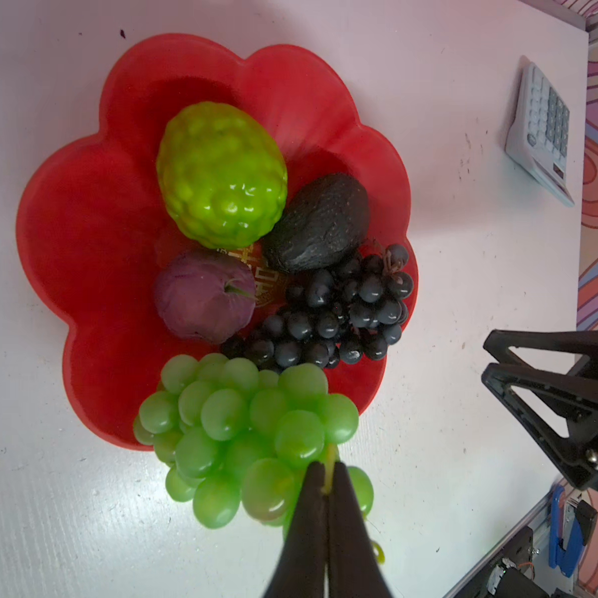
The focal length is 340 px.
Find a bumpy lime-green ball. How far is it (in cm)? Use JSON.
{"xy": [223, 176], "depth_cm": 17.3}
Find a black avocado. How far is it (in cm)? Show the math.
Pixel: (317, 222)
Edges: (269, 265), (365, 189)
Span in pixels = √((365 − 269)² + (265 − 189)²) = 122 px
Physical span ≈ 8.6 cm
Depth = focal length × physical span / span in pixels = 340 × 8.6 / 122 = 24.0 cm
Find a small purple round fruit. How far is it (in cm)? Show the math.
Pixel: (205, 294)
Edges: (154, 286), (255, 304)
Span in pixels = √((255 − 154)² + (304 − 286)²) = 103 px
Physical span ≈ 6.0 cm
Depth = focal length × physical span / span in pixels = 340 × 6.0 / 103 = 19.8 cm
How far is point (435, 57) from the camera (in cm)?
33.5
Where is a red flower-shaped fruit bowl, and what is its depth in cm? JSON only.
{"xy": [75, 208], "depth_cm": 16.7}
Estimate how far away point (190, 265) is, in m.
0.197
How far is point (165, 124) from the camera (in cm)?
19.2
